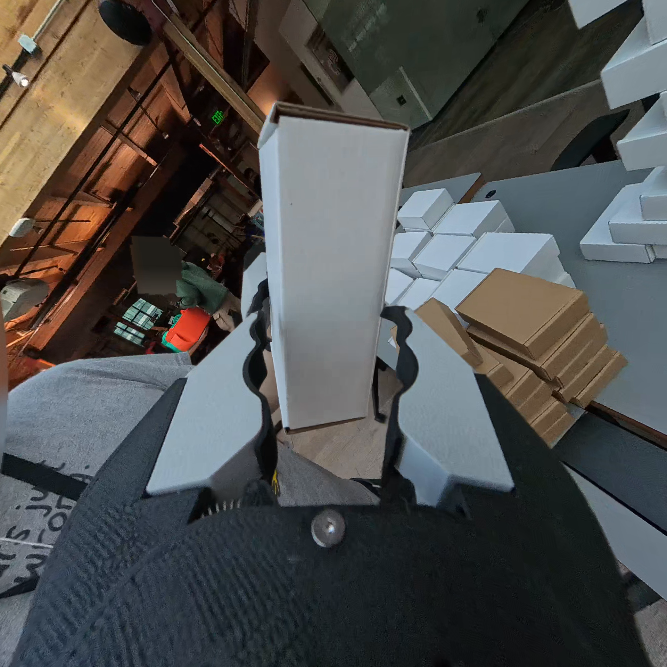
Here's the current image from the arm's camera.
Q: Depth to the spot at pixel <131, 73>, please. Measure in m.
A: 2.958 metres.
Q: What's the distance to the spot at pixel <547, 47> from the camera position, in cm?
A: 289.9 centimetres.
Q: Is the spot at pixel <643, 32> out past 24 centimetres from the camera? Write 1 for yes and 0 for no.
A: 1
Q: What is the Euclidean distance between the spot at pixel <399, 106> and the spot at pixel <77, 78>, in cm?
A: 395.6 centimetres.
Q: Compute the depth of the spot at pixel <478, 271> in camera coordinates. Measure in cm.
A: 60.5 centimetres.
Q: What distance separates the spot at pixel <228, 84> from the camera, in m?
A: 3.153 metres.
